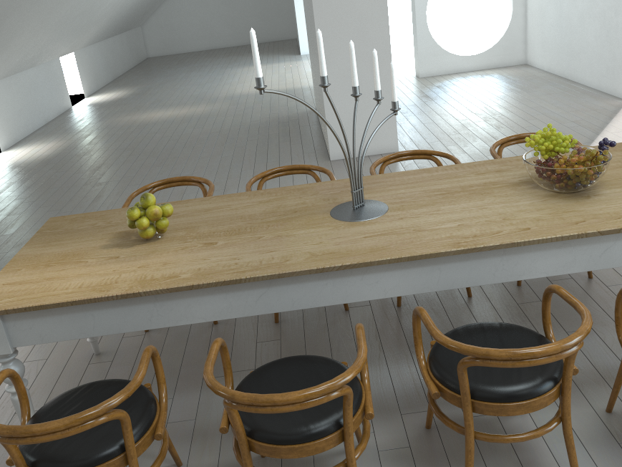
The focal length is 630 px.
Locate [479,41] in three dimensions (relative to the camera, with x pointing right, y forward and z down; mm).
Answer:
(3556, 13263, -4062)

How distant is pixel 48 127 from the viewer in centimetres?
1010

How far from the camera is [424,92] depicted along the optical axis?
355 inches

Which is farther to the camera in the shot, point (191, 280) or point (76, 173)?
point (76, 173)

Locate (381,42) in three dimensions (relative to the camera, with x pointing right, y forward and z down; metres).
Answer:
(0.68, 6.04, -1.83)

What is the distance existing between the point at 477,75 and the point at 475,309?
708cm

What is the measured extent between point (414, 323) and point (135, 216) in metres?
1.27

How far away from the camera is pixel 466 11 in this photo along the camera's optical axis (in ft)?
53.8

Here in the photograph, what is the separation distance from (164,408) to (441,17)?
12.9 meters

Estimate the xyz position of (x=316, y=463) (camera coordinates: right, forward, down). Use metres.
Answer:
(0.02, 2.57, 0.92)

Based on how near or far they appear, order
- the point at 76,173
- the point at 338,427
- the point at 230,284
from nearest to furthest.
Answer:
the point at 338,427
the point at 230,284
the point at 76,173

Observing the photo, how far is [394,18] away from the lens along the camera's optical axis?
1358cm

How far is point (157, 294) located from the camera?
2.43 metres

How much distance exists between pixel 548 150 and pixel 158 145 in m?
6.08

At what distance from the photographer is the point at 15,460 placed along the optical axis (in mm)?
2031

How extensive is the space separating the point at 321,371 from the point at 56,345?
2.06m

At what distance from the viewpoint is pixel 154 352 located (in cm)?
226

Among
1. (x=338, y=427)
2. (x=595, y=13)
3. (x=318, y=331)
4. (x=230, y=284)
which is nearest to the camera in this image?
(x=338, y=427)

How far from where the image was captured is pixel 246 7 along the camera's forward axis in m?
18.1

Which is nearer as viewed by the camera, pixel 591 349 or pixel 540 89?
pixel 591 349

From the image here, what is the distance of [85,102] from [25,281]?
1023 cm

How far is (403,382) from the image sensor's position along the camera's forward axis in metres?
2.98
